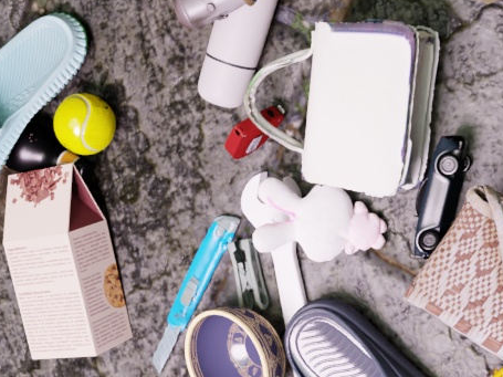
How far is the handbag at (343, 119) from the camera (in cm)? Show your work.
Edges: (244, 101), (433, 101)
Real span ≈ 17.3 cm
Apparent span = 433 − 244 = 189 px
Focal length ≈ 1010 px
Depth = focal length × real span ÷ apparent span = 1010 × 17.3 ÷ 189 = 92.4 cm
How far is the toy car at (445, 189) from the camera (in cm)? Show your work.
Edges: (459, 135), (420, 257)
Real span ≈ 11.4 cm
Apparent span = √((459 − 420)² + (257 − 135)²) = 128 px
Depth = focal length × real span ÷ apparent span = 1010 × 11.4 ÷ 128 = 90.0 cm
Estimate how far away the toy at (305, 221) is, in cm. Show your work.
Edges: (242, 207), (385, 238)
Real span ≈ 13.9 cm
Apparent span = √((385 − 242)² + (238 − 207)²) = 146 px
Depth = focal length × real span ÷ apparent span = 1010 × 13.9 ÷ 146 = 96.2 cm
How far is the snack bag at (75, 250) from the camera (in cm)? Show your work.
Edges: (39, 169), (85, 357)
Real span ≈ 21.6 cm
Apparent span = √((85 − 39)² + (357 − 169)²) = 194 px
Depth = focal length × real span ÷ apparent span = 1010 × 21.6 ÷ 194 = 112.5 cm
